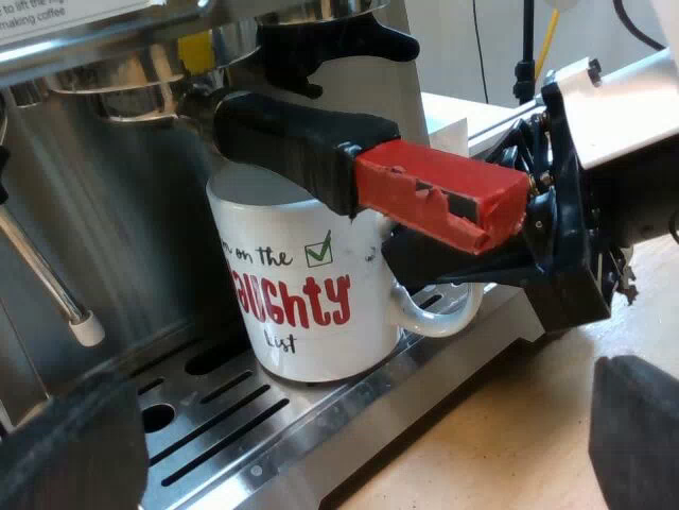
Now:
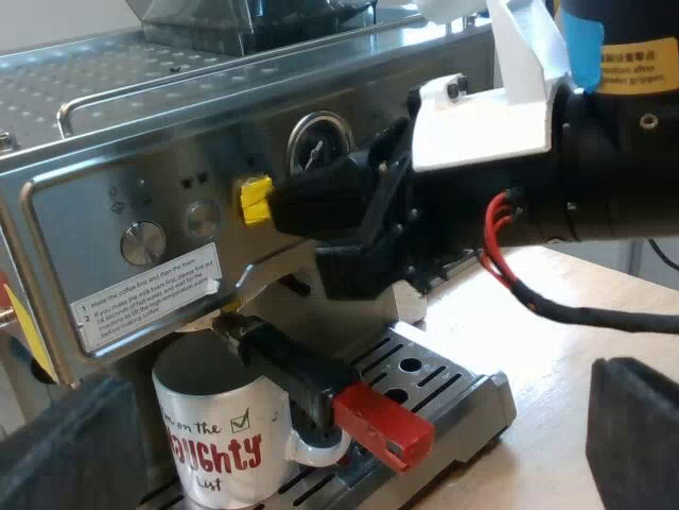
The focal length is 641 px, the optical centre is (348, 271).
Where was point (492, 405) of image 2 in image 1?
hidden
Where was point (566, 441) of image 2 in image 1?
[659, 321]
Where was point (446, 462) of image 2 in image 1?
[511, 339]
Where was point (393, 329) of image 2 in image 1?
hidden
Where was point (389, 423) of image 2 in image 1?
[452, 176]
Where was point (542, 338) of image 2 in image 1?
hidden
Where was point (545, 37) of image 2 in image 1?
out of view
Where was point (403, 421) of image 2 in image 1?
[475, 172]
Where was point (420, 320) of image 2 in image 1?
hidden
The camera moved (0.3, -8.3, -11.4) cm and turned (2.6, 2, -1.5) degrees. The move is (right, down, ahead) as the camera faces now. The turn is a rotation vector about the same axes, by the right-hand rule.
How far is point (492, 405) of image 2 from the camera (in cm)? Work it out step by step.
Match in image 1: hidden, so can't triangulate
Depth ≈ 51.1 cm
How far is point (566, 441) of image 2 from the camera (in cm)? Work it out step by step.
Match in image 1: (659, 321)
Lens distortion: small
Corrected for the turn = (659, 321) rotated by (-2.6, -2, 1.5) degrees = (631, 357)
Disparity in y = 357 − 441 = -84 px
Pixels from centre = 357 − 271 = 86 px
Depth = (focal length × move down − pixels from centre × move ahead) / disparity = (641 × (-8.3) − 86 × (-11.4)) / (-84) = (-5320.3 − (-980.4)) / (-84) = -4339.9 / (-84) = 51.7 cm
